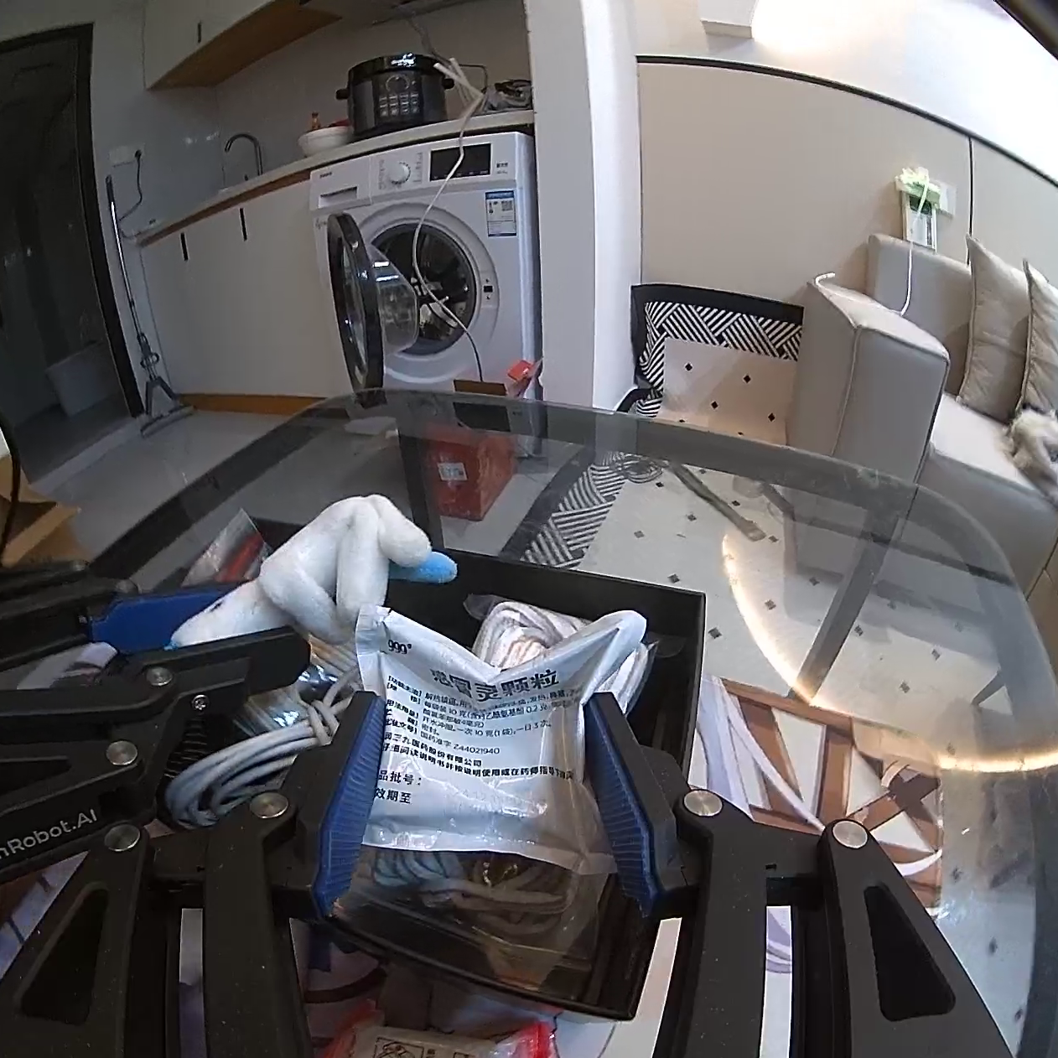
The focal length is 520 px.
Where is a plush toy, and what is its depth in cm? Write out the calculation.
Pixel: (335, 569)
Endpoints: (279, 548), (336, 643)
Apparent span = √((336 − 279)² + (643 − 548)²) = 111 px
Physical span ≈ 3.2 cm
Distance = focal length × physical span / apparent span = 520 × 3.2 / 111 = 15.0 cm
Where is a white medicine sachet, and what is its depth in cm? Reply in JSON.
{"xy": [484, 747], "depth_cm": 12.1}
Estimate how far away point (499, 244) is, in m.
0.956
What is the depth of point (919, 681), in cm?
21.8
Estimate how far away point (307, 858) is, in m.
0.069
